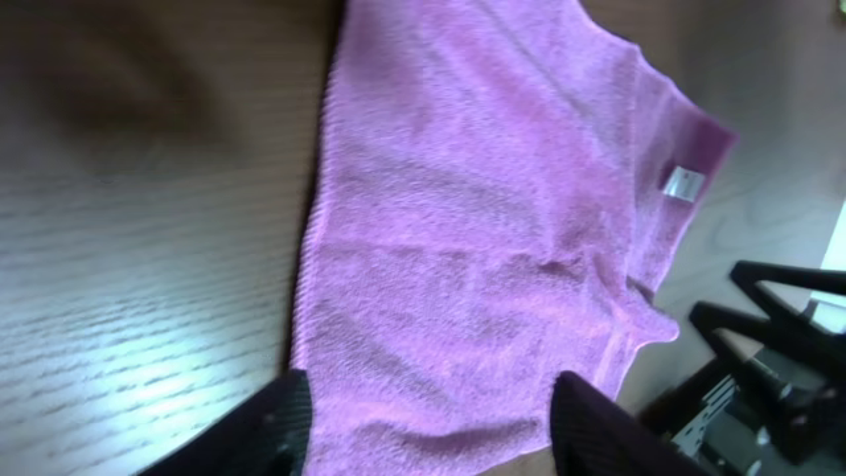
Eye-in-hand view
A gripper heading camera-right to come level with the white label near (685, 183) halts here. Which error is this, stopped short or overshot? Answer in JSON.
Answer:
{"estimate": "stopped short"}
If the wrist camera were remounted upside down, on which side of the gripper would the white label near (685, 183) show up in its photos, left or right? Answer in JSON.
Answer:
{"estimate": "left"}
